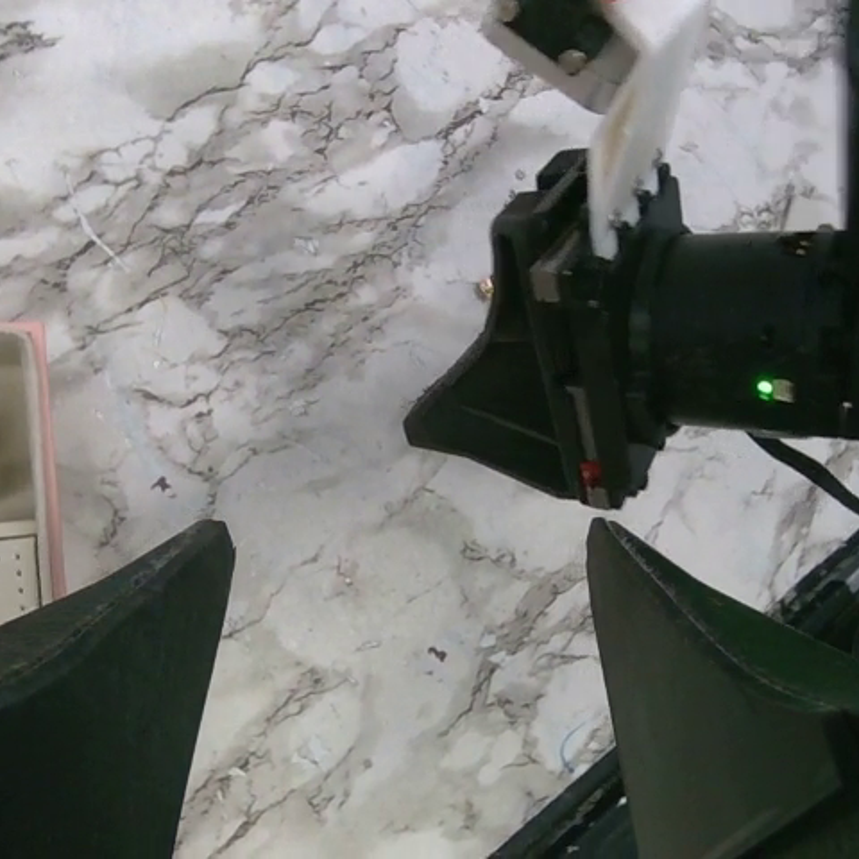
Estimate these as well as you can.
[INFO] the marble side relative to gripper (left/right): left
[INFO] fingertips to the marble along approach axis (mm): 195
